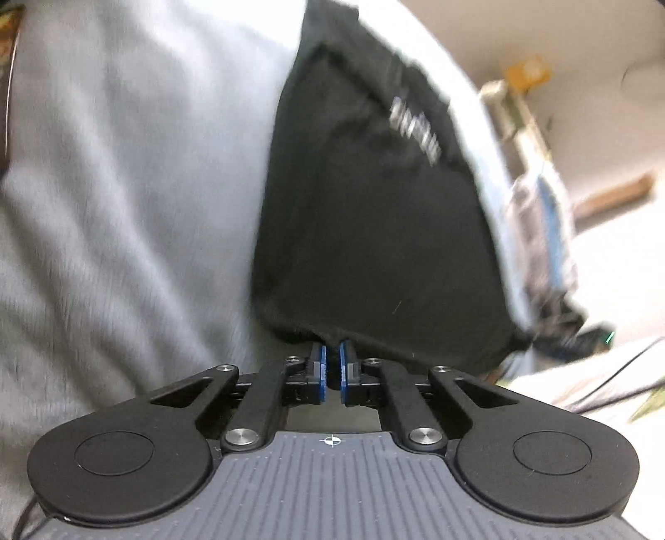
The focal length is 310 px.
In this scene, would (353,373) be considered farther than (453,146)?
No

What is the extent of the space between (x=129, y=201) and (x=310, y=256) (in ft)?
0.432

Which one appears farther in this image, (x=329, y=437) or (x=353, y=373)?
(x=353, y=373)

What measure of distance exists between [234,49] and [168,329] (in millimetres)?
240

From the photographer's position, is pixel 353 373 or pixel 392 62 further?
pixel 392 62

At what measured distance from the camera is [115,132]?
138 millimetres

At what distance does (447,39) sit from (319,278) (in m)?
1.644

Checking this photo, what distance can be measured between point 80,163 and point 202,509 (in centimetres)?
17.8

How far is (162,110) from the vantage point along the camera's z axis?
16.3 centimetres

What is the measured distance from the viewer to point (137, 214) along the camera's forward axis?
0.477 feet

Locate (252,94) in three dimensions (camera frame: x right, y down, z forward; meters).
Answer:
(-0.068, -0.150, 0.219)

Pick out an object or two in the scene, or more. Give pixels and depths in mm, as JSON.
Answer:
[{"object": "blurry white logo", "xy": [416, 129], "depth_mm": 404}]

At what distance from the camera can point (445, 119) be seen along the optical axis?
504 mm

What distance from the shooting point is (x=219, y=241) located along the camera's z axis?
7.06 inches

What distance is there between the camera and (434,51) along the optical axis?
727mm

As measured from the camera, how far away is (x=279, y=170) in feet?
0.712

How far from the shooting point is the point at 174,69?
0.171 meters

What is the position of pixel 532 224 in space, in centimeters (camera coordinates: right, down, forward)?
(43.2, -11.8, 58.2)
